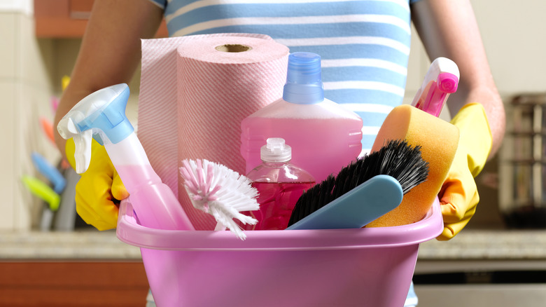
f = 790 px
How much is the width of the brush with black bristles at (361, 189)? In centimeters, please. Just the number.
6
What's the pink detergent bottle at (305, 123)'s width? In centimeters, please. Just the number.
15
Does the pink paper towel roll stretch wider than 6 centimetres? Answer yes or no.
Yes.
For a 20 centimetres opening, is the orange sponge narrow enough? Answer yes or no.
Yes.
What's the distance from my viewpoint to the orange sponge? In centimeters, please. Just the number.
83
